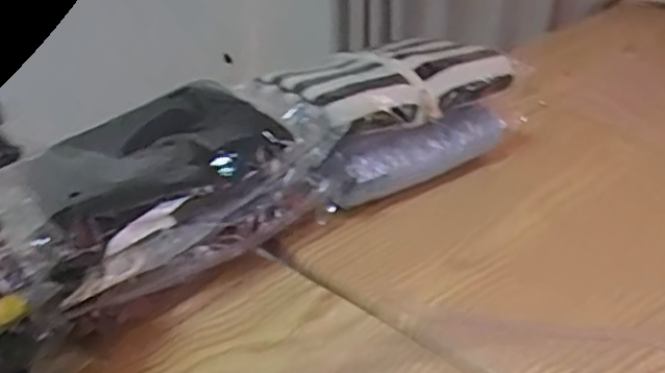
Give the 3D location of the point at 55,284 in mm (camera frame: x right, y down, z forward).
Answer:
(-191, 68, 438)

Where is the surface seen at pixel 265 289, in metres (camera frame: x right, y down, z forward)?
(-0.057, 0.087, 0.540)

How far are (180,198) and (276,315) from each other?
0.12 meters

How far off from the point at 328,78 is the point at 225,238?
0.20 m

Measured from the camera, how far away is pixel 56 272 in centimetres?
44.0

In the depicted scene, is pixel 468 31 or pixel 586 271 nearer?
pixel 586 271

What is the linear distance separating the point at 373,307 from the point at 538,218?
0.22 m

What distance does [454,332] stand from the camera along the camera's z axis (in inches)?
19.35

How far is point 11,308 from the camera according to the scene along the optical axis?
37.8cm

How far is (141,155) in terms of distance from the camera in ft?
1.76

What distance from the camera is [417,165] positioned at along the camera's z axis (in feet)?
2.11

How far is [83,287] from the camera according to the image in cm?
45.5

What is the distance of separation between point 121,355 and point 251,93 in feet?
0.97

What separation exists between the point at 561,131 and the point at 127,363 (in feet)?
2.11

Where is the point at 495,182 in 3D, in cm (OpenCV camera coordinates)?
(18.8, -0.4, 72.9)

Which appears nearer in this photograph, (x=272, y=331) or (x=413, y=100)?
(x=272, y=331)

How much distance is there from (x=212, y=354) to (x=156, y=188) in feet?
0.44

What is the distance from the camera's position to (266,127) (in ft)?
1.79

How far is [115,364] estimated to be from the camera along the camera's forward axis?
0.46 meters

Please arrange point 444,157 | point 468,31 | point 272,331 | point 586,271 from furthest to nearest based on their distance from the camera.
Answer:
1. point 468,31
2. point 444,157
3. point 586,271
4. point 272,331

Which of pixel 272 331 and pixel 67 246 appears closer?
pixel 67 246

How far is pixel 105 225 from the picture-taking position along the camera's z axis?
1.512ft

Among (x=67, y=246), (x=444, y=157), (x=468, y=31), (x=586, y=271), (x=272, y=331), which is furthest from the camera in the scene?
(x=468, y=31)
